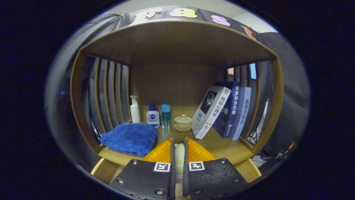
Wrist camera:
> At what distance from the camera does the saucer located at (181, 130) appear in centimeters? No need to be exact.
39
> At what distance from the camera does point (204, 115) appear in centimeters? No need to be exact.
35
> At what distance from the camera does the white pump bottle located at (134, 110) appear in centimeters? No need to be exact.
40
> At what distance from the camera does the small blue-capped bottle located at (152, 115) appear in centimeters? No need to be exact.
40
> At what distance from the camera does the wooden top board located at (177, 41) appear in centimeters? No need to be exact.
18
